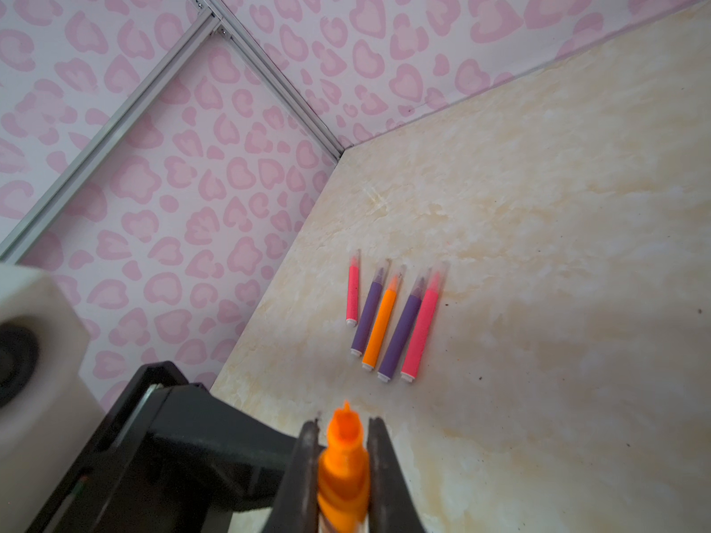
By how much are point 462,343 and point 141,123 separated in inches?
27.36

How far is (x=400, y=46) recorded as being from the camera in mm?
546

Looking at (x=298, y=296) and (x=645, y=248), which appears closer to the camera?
(x=645, y=248)

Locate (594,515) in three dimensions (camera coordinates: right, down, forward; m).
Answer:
(0.146, 0.143, 0.190)

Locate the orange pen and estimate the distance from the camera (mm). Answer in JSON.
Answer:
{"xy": [345, 456], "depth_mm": 75}

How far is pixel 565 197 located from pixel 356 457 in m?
0.34

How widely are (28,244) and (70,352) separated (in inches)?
23.46

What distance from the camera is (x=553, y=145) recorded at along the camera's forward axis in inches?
13.98

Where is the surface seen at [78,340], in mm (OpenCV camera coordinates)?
(-81, 20, 83)

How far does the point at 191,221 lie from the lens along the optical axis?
64.8 cm

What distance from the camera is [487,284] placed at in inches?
12.53

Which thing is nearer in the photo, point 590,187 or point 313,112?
point 590,187

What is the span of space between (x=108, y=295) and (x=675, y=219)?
2.641 feet

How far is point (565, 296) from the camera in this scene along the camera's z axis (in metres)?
0.27

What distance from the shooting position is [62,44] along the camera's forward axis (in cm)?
50.1

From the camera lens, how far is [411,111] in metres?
0.65

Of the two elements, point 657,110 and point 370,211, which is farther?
point 370,211

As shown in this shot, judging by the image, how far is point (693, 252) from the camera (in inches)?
8.90
